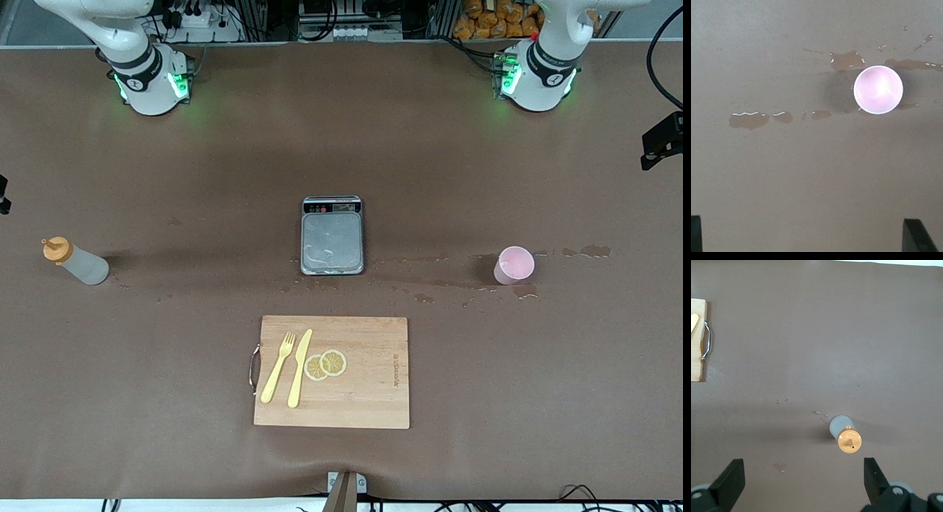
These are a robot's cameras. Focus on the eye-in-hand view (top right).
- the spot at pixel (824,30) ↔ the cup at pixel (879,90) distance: 14.3 cm.
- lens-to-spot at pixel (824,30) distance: 59.1 cm.
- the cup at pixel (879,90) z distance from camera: 56.9 cm.
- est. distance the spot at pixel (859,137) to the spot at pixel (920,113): 12.0 cm.
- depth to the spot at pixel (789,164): 65.6 cm.
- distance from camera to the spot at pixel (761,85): 61.9 cm.
